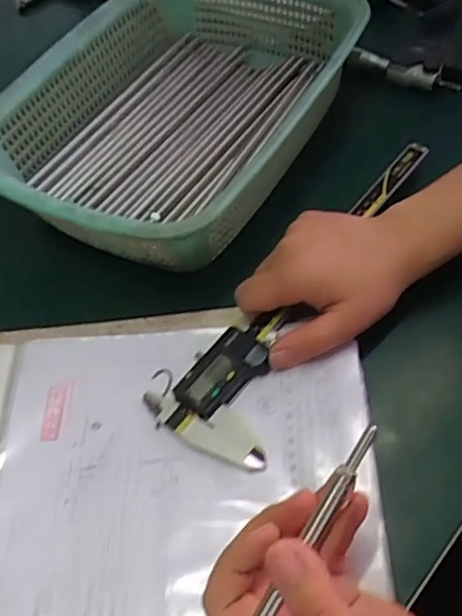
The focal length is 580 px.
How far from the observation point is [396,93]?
1.667 ft

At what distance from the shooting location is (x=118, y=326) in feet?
1.329

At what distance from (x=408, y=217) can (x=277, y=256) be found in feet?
0.284

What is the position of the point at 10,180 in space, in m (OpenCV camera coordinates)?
(-0.144, -0.083, 0.393)

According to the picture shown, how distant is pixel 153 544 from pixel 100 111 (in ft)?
1.220

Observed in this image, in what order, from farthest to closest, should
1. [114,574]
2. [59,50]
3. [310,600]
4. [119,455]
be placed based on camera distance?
[59,50] → [119,455] → [114,574] → [310,600]

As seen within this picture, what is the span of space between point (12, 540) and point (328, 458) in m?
0.179

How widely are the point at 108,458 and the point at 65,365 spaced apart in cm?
7.1

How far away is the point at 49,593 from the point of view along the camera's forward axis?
299mm

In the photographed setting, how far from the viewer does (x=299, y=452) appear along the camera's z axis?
12.71 inches

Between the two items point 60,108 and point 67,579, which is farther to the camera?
point 60,108

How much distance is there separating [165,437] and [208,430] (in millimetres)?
27

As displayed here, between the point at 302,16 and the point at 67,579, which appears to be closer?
the point at 67,579

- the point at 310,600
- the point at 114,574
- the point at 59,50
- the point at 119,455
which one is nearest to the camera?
the point at 310,600

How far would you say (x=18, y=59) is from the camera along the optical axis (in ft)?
4.970

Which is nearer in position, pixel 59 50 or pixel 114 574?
pixel 114 574

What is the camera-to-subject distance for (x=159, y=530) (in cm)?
31.1

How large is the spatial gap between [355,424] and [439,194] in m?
0.157

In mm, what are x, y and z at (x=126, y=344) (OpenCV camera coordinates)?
(-67, 24, 376)

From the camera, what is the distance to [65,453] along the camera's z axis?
34.3 centimetres

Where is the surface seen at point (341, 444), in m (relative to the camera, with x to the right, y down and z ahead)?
(0.063, 0.078, 0.320)

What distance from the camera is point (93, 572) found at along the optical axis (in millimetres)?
303

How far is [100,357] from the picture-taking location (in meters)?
0.373
